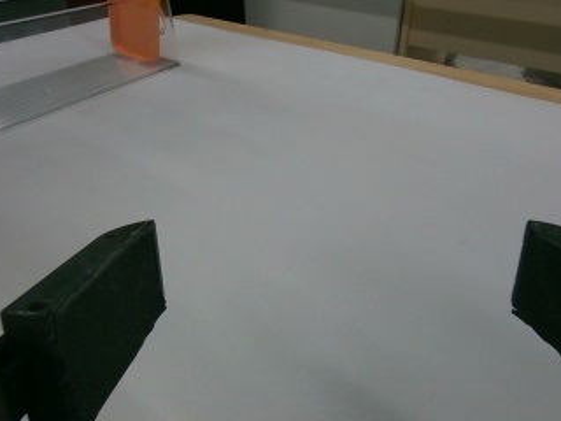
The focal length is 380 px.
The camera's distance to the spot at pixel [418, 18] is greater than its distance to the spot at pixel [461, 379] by 121 centimetres.
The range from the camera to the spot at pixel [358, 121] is 31 centimetres.
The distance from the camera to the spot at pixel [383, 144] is 28 centimetres.
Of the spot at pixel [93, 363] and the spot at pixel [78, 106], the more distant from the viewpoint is the spot at pixel [78, 106].
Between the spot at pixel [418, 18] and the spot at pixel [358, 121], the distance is 129 centimetres.
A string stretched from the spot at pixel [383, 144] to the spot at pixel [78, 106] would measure 27 centimetres.
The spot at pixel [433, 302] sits 17 centimetres from the camera.
